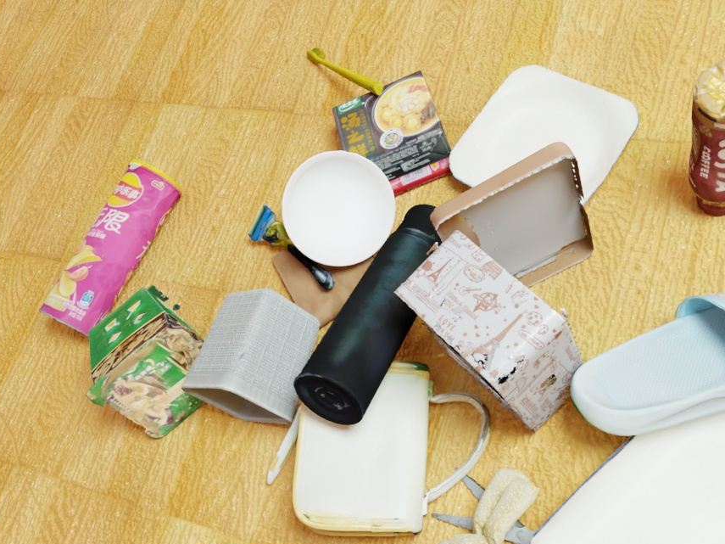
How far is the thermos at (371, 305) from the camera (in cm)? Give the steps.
Opposite edges: (433, 207), (305, 406)
True span across the line of sight: about 22.7 cm
Apparent span = sqrt((433 - 305)^2 + (406 - 207)^2) = 237 px
Focal length: about 780 px
Depth = focal length * true span / apparent span = 780 * 22.7 / 237 = 74.7 cm
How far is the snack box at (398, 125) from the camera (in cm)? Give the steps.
Opposite edges: (341, 149), (436, 110)
True span across the line of sight: about 11.6 cm
Apparent span = sqrt((436 - 341)^2 + (149 - 110)^2) = 103 px
Depth = focal length * true span / apparent span = 780 * 11.6 / 103 = 87.8 cm
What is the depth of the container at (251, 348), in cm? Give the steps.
Opposite edges: (287, 299), (231, 415)
True span across the line of sight: about 13.0 cm
Apparent span = sqrt((287 - 231)^2 + (415 - 299)^2) = 129 px
Depth = focal length * true span / apparent span = 780 * 13.0 / 129 = 78.6 cm
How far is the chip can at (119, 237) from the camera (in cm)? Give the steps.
Opposite edges: (158, 170), (64, 324)
True span across the line of sight: about 21.5 cm
Apparent span = sqrt((158 - 64)^2 + (324 - 170)^2) = 180 px
Depth = focal length * true span / apparent span = 780 * 21.5 / 180 = 93.2 cm
